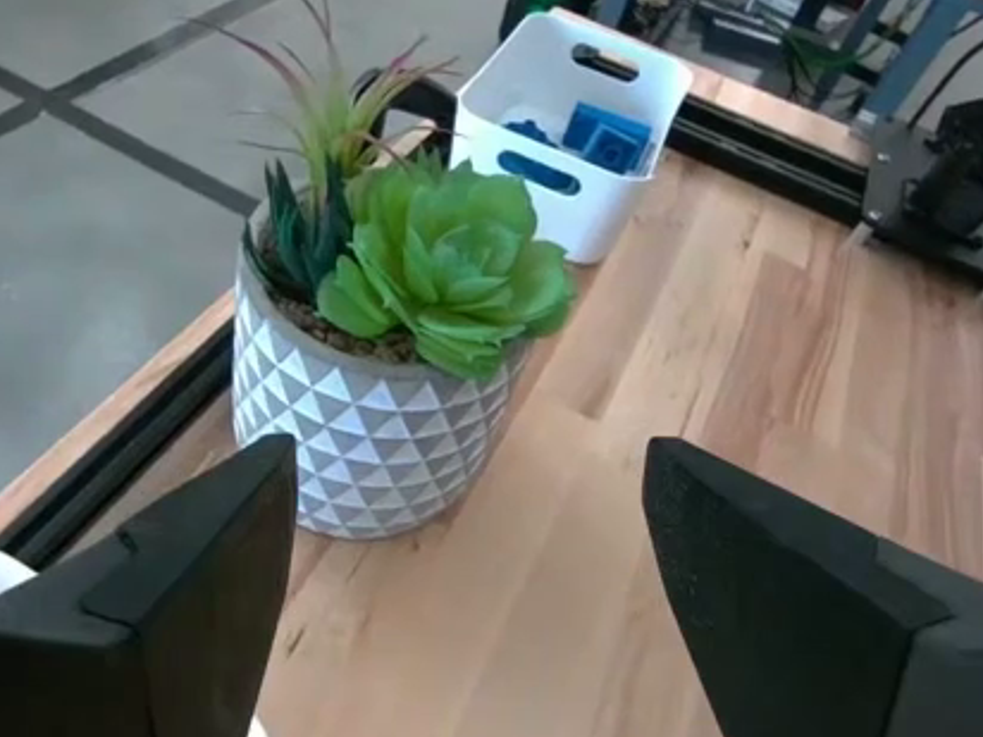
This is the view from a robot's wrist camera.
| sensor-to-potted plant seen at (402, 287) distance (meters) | 0.28 |
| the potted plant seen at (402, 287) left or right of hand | left |
